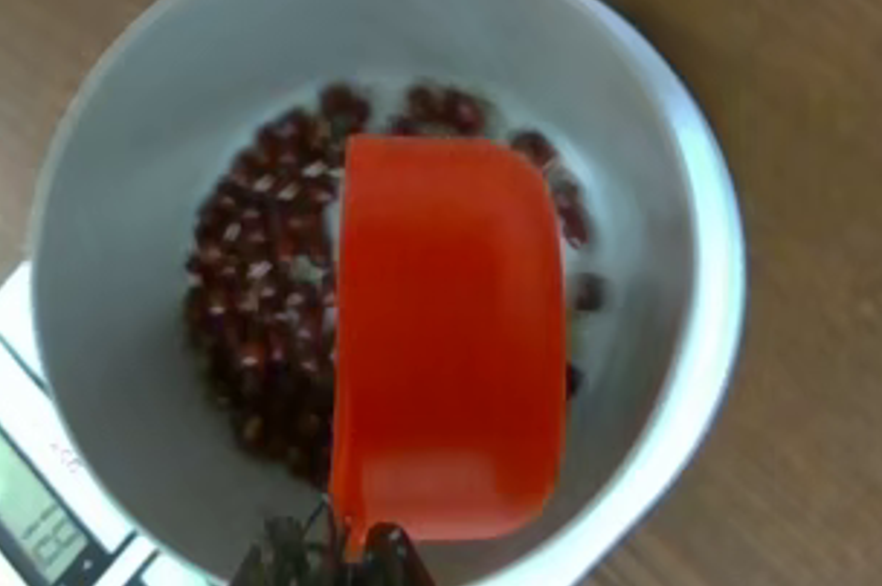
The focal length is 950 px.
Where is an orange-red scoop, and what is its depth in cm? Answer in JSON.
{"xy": [451, 253], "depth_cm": 10.9}
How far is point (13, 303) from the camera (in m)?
0.250
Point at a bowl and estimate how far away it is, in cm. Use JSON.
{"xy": [378, 7], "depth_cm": 18.9}
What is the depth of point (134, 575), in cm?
23.2
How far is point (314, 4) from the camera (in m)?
0.188
